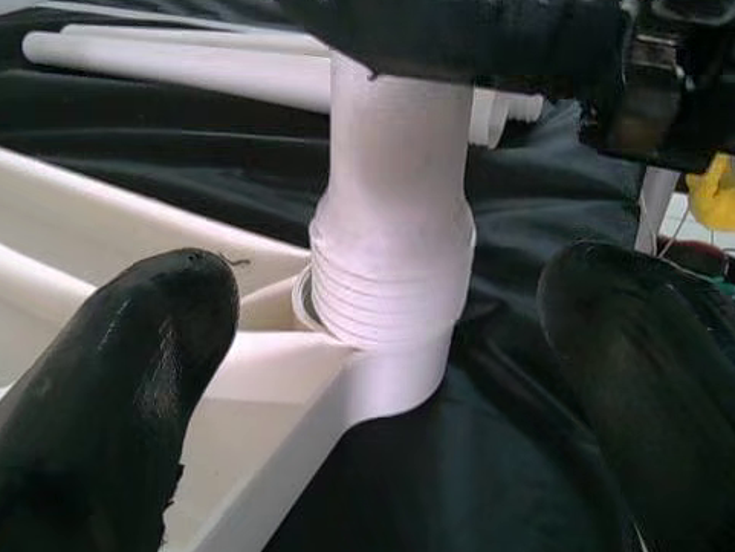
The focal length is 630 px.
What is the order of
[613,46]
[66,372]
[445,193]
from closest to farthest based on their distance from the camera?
1. [66,372]
2. [613,46]
3. [445,193]

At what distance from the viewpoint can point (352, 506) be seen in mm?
183

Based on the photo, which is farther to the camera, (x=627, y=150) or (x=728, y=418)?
(x=627, y=150)

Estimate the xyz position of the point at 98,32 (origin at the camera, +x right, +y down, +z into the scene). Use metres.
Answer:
(-0.192, -0.174, 0.425)

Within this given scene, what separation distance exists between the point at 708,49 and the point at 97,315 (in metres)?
0.091

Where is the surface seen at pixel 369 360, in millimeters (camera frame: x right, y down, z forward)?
(0, 25, 191)

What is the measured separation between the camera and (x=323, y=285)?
0.188m

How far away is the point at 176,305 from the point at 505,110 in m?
0.287

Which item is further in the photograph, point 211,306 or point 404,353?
point 404,353

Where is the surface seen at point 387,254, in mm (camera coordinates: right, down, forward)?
(5, -6, 174)

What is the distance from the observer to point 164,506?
75mm

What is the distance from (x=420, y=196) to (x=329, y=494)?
0.299ft

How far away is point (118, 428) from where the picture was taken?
6.4 cm

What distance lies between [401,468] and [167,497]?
0.413 ft

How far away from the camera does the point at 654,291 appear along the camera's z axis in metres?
0.077

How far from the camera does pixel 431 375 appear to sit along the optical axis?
0.206 m

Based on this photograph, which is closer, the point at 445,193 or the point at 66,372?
the point at 66,372

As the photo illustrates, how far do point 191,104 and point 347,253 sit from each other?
238 mm

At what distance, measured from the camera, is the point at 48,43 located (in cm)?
42.6

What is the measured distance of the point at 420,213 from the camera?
170mm

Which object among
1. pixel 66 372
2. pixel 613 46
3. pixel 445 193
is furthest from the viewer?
pixel 445 193

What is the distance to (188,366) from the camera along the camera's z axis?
0.266ft

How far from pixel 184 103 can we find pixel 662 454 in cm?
35.6
